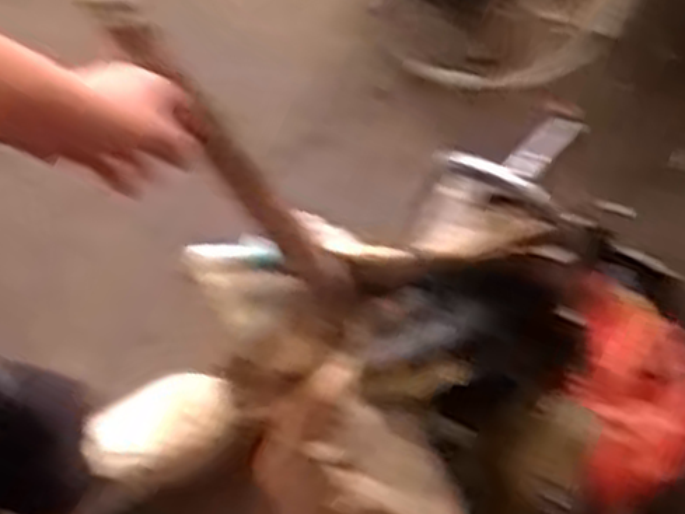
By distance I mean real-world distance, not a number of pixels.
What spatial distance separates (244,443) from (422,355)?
0.804ft

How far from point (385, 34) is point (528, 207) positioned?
0.337m

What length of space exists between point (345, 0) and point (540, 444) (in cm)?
62.9

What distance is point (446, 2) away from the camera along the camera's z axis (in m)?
1.314

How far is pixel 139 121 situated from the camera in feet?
2.202

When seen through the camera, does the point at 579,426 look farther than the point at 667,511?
No

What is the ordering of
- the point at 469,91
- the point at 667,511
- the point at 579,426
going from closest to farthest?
1. the point at 579,426
2. the point at 667,511
3. the point at 469,91

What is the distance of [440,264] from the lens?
107.8cm

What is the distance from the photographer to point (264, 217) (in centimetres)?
98.2

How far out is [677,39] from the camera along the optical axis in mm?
1230

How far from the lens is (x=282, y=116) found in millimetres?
1337

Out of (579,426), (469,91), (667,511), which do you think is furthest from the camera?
(469,91)

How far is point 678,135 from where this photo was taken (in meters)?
1.275

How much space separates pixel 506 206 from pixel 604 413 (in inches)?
9.77

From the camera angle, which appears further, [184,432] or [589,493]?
[184,432]

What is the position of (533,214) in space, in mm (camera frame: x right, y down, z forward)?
(197, -43, 1115)

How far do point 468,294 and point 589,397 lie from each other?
15.5 centimetres

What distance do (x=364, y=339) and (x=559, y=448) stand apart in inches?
8.40

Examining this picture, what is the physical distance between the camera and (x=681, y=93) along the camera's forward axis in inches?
49.28

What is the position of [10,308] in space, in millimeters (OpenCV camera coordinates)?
(-374, 58, 1319)

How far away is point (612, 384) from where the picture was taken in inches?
39.90

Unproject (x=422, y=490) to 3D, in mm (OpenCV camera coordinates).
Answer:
(79, 229, 1074)

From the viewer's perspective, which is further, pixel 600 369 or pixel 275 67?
pixel 275 67
